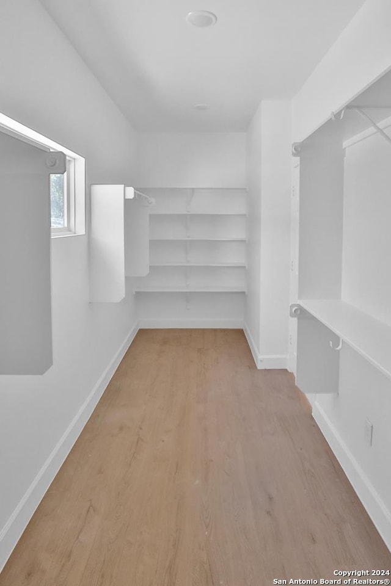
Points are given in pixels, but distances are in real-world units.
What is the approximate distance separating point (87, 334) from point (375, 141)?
7.52 feet

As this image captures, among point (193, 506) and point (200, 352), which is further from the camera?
point (200, 352)

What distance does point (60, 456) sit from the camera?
8.84 ft

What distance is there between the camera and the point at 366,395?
7.65 feet

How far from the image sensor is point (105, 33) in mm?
2842

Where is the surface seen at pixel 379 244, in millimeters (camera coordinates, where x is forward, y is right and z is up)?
(2166, 854, 225)

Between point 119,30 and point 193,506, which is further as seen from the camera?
point 119,30

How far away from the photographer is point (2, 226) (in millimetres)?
1549

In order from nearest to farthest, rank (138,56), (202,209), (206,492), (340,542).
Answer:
(340,542)
(206,492)
(138,56)
(202,209)

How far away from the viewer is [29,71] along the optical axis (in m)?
2.24

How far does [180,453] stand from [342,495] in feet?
3.16

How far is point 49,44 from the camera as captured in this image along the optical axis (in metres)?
2.55

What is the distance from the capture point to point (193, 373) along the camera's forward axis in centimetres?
444

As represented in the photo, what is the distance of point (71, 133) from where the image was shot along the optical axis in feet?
9.70

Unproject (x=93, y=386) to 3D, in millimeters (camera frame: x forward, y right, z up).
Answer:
(3621, -788, -722)

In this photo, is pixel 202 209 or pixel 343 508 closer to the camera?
pixel 343 508

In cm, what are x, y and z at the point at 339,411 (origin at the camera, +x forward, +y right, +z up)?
(278, 86, -71)

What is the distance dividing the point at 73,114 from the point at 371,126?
1856 mm

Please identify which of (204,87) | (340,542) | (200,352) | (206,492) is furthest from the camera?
(200,352)

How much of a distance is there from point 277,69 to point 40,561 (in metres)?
3.42

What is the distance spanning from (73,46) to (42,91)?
2.55ft

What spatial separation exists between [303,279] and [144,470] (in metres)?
1.39

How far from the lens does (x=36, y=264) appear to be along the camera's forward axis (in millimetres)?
1567
